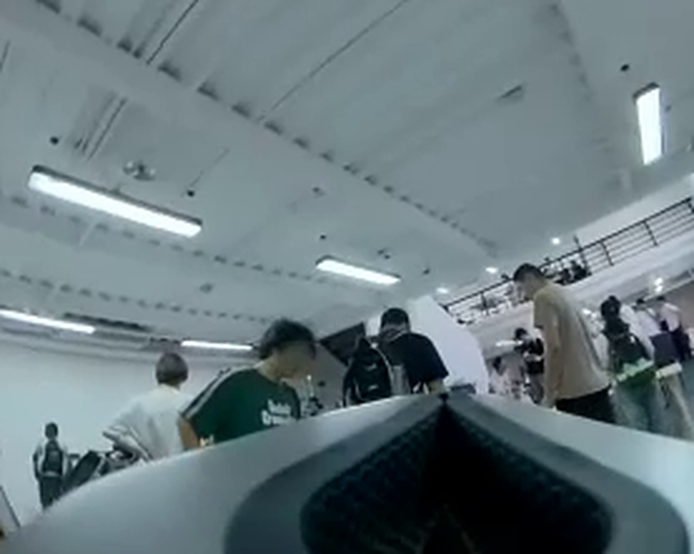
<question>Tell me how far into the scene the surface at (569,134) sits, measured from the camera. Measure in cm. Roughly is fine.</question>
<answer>Roughly 279 cm.</answer>
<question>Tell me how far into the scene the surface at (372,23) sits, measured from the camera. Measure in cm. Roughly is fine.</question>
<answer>Roughly 177 cm.</answer>
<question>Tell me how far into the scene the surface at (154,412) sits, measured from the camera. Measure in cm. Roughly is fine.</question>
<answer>Roughly 243 cm.</answer>
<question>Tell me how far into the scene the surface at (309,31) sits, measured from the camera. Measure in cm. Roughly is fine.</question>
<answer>Roughly 179 cm.</answer>
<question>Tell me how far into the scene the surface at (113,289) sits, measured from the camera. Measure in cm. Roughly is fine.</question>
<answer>Roughly 451 cm.</answer>
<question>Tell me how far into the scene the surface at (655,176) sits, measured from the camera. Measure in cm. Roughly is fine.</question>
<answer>Roughly 334 cm.</answer>
